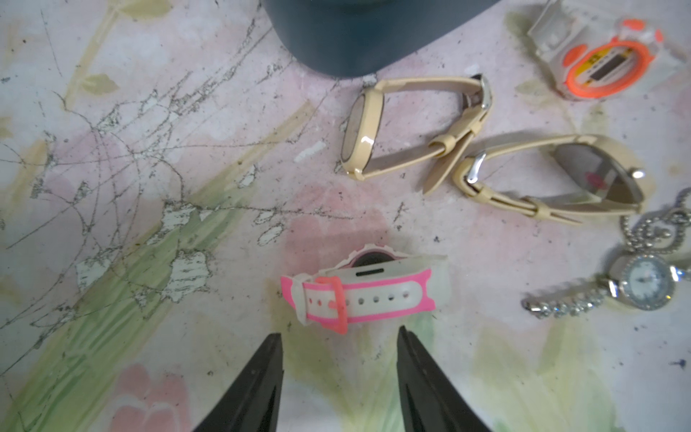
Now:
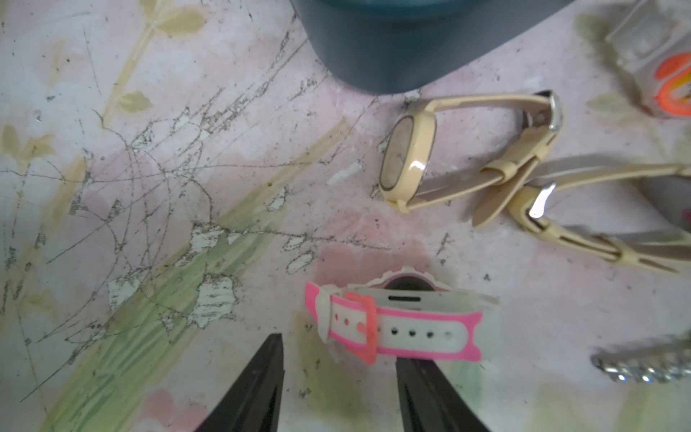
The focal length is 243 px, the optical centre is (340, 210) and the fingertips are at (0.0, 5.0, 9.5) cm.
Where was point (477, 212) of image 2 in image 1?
[427, 182]
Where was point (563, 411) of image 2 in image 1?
[500, 348]
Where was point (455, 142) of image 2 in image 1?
[407, 121]
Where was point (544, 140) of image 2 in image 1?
[477, 117]
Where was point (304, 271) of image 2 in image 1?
[274, 242]
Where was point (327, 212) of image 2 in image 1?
[294, 187]
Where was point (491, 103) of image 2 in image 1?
[435, 87]
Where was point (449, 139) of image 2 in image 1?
[402, 119]
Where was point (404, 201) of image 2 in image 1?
[360, 170]
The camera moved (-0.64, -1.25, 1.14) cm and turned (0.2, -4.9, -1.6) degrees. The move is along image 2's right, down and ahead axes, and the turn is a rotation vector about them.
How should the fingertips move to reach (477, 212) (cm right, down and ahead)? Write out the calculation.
Same point in image 1: (427, 182)
Lens distortion: small
With the camera's turn undone = (427, 182) rotated by (-0.2, 4.9, 1.6) degrees = (452, 185)
Shift in y = 185 − 212 = -27 px
Pixels from centre = 185 − 210 = -25 px
Depth = (focal length × move down − pixels from centre × move ahead) / shift = (243 × (-1.25) − (-25) × 1.14) / (-27) = (-303.75 − (-28.5)) / (-27) = -275.25 / (-27) = 10.2 cm
Right of the camera = (x − centre x) × depth / focal length = (477 − 340) × 10.2 / 243 = 5.8 cm
Down from the camera = (y − centre y) × depth / focal length = (212 − 210) × 10.2 / 243 = 0.1 cm
From the fingertips = (right, down, depth) − fingertips = (5.8, 0.1, 10.2) − (0.0, 5.0, 9.5) = (5.8, -4.9, 0.7) cm
Between the fingers? no
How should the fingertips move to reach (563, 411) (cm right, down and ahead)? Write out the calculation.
Same point in image 1: (500, 348)
Lens distortion: small
With the camera's turn undone = (500, 348) rotated by (-0.2, 4.9, 1.6) degrees = (528, 363)
Shift in y = 363 − 411 = -48 px
Pixels from centre = 363 − 210 = 153 px
Depth = (focal length × move down − pixels from centre × move ahead) / shift = (243 × (-1.25) − 153 × 1.14) / (-48) = (-303.75 − 174.42) / (-48) = -478.17 / (-48) = 10.0 cm
Right of the camera ≈ 9.2 cm
Down from the camera ≈ 7.8 cm
From the fingertips = (right, down, depth) − fingertips = (9.2, 7.8, 10.0) − (0.0, 5.0, 9.5) = (9.2, 2.8, 0.5) cm
Between the fingers? no
